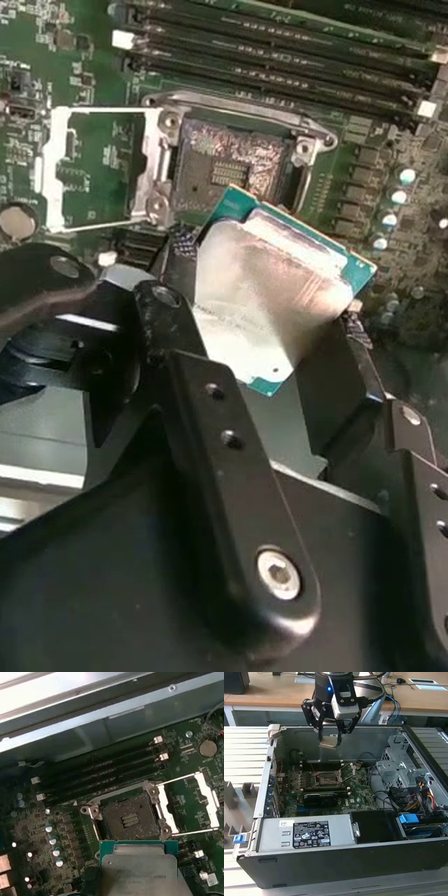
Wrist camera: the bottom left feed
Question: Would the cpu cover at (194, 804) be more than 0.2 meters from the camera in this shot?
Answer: Yes.

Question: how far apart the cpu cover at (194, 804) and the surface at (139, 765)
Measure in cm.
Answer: Around 8 centimeters.

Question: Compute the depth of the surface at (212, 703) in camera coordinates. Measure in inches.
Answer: Around 11 inches.

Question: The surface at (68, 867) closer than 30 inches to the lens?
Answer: Yes.

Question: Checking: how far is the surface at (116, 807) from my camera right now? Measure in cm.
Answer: Around 32 centimeters.

